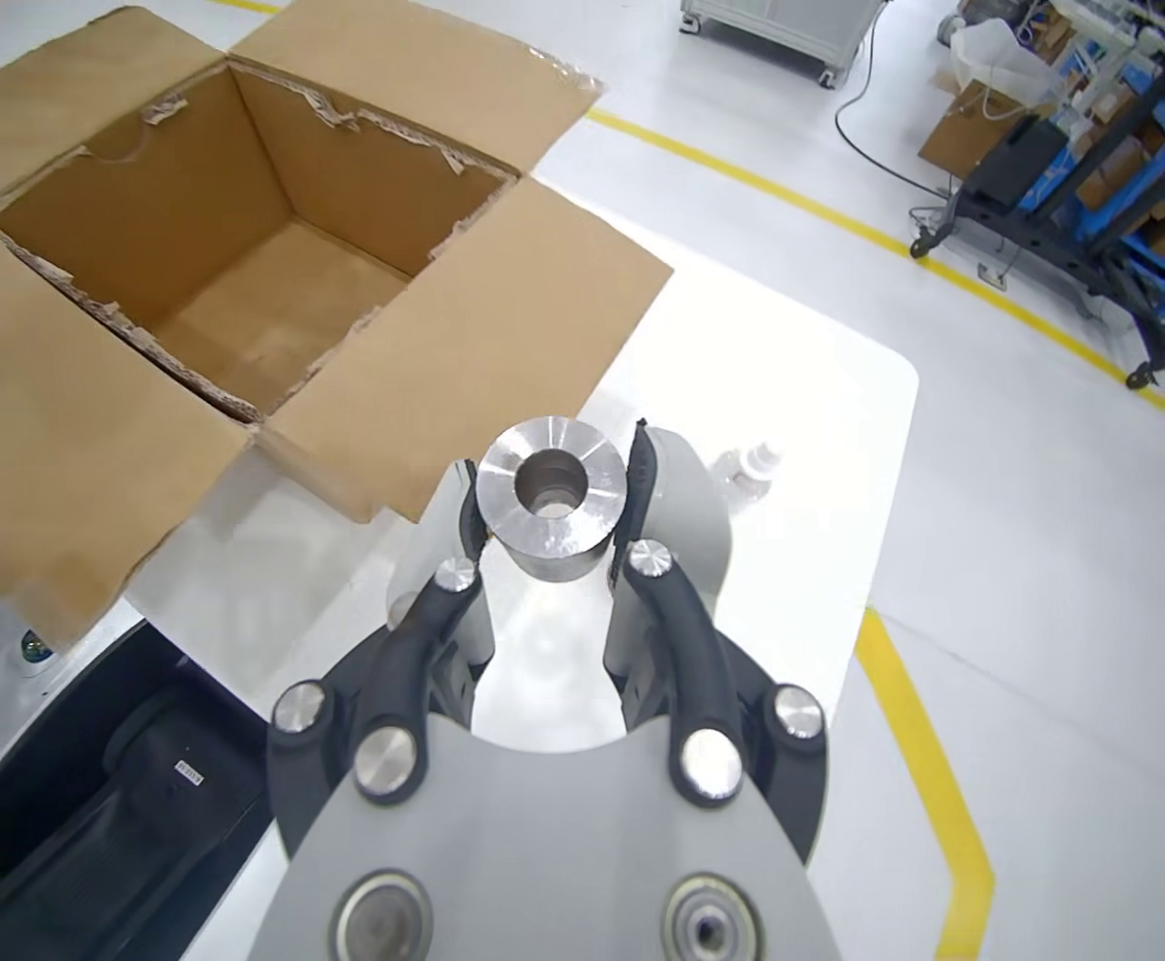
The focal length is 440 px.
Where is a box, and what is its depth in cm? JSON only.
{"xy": [305, 245], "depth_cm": 44.9}
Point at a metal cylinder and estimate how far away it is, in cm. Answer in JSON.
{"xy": [552, 481], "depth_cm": 11.7}
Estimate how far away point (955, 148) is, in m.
1.726
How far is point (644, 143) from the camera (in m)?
1.726
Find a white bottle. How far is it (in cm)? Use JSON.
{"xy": [742, 475], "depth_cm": 26.8}
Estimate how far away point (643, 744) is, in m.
0.061
